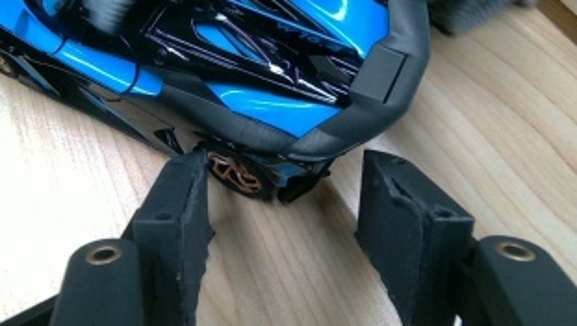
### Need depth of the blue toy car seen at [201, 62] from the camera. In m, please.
0.087

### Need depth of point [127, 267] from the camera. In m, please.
0.059

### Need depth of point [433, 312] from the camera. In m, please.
0.073

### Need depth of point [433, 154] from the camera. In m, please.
0.127

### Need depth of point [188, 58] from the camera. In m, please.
0.087

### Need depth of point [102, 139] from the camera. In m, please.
0.119

